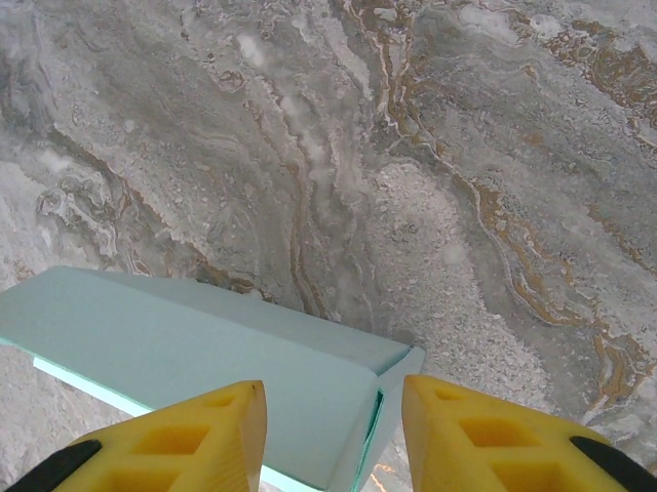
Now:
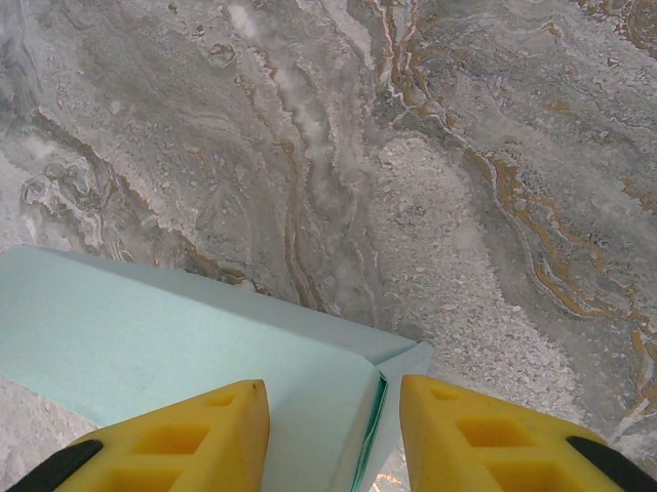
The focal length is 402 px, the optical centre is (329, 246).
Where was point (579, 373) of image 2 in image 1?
[550, 373]
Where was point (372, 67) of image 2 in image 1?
[370, 98]
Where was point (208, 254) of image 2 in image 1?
[219, 265]
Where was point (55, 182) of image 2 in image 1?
[71, 195]
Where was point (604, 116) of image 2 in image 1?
[572, 149]
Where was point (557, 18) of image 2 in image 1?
[533, 62]
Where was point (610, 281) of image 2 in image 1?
[576, 293]
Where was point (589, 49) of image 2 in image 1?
[560, 90]
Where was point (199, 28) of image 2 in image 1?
[210, 55]
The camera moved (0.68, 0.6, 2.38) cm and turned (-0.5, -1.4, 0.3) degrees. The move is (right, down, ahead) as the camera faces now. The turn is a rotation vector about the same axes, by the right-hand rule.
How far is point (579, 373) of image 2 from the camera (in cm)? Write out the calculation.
In image 1: (550, 373)
Lens distortion: small
Without the rotation = (550, 373) rotated by (0.5, 1.4, -0.3) degrees = (563, 370)
Parallax in x = 563 - 579 = -16 px
Pixels from centre = 563 - 329 = 234 px
Depth = (focal length · move right - pixels from centre · move ahead) / parallax = (402 · 0.68 - 234 · 2.38) / (-16) = (273.36 - 556.92) / (-16) = -283.56 / (-16) = 17.7 cm
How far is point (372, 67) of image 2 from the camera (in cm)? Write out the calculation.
In image 1: (370, 98)
Lens distortion: small
Without the rotation = (370, 98) rotated by (0.5, 1.4, -0.3) degrees = (379, 93)
Parallax in y = 93 - 67 = 26 px
Pixels from centre = 93 - 246 = -153 px
Depth = (focal length · move down - pixels from centre · move ahead) / parallax = (402 · 0.6 - (-153) · 2.38) / 26 = (241.2 - (-364.14)) / 26 = 605.34 / 26 = 23.3 cm
